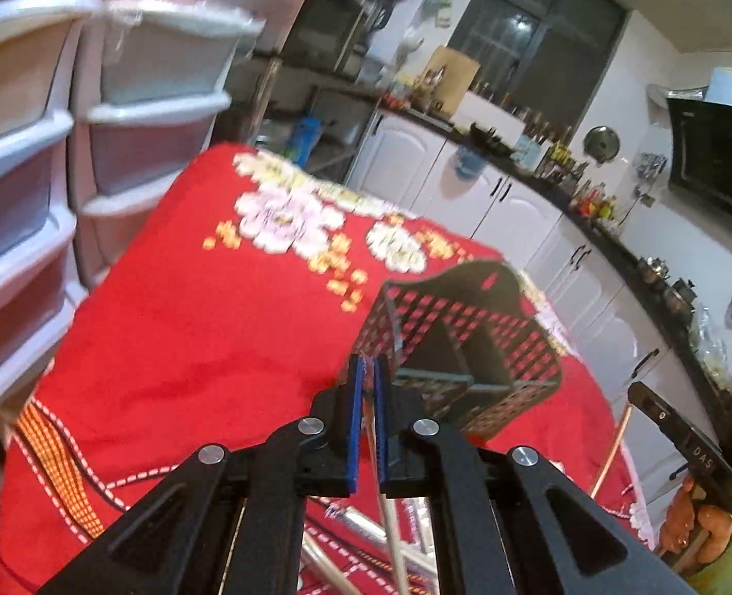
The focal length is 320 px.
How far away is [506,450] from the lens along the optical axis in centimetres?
29.5

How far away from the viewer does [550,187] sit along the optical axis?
1757 mm

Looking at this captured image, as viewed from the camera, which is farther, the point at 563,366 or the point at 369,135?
the point at 369,135

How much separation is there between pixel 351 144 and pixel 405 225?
132.1 cm

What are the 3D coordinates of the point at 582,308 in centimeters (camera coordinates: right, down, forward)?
(92.7, 5.1, 113.4)

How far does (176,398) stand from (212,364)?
0.151ft

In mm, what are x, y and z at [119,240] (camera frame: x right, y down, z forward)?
(-455, -102, 450)

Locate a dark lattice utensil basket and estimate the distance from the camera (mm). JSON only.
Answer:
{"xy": [449, 342], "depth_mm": 236}

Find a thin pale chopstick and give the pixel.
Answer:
[392, 543]

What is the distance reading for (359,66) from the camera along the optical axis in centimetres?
98.2

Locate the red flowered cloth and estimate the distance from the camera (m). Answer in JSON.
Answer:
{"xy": [202, 320], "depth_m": 0.268}

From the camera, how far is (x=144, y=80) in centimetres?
30.6

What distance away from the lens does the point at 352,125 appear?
5.214ft

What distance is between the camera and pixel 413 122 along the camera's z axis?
1.531 metres

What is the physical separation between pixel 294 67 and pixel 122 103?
0.466 meters

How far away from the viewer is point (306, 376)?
27.7 centimetres

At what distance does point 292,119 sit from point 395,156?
0.985 metres

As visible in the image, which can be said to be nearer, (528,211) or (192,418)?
(192,418)

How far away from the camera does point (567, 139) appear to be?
1756mm

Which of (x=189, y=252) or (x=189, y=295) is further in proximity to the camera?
(x=189, y=252)
